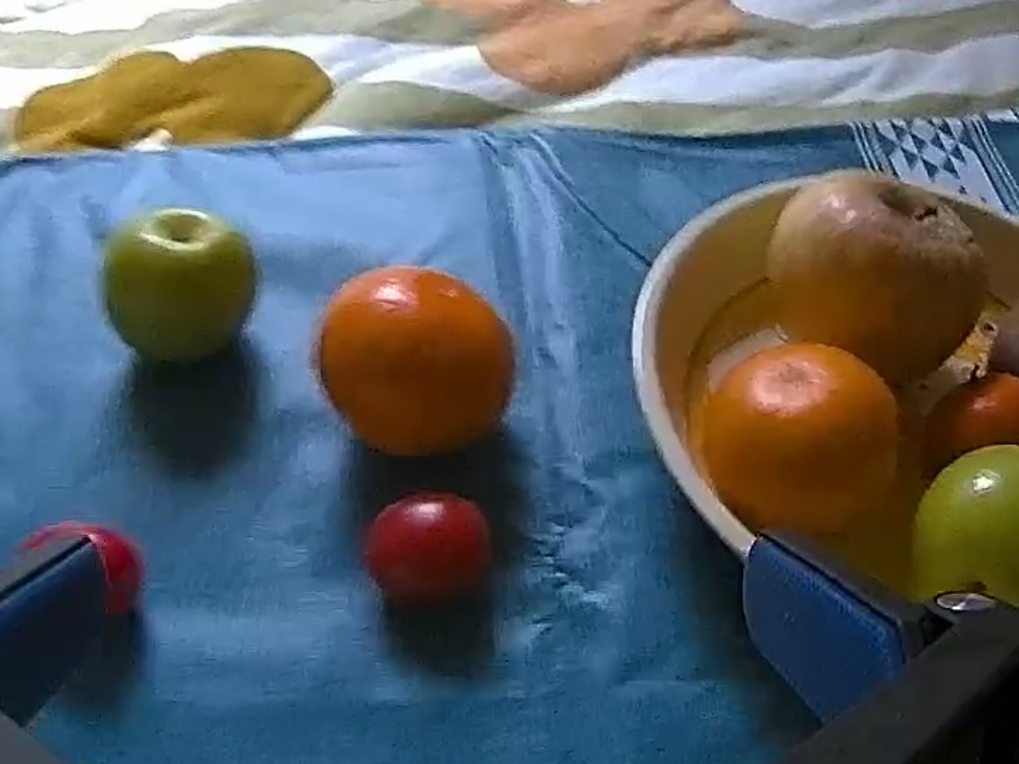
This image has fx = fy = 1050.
(1) In the camera's view, should the gripper head right or left to get from the green apple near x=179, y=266 to the large orange near x=414, y=362?
A: left
B: right
Solution: B
(2) If the picture were reflected across its vertical centre line, is the large orange near x=414, y=362 then to the right or left of the green apple?
A: right
B: left
Solution: B
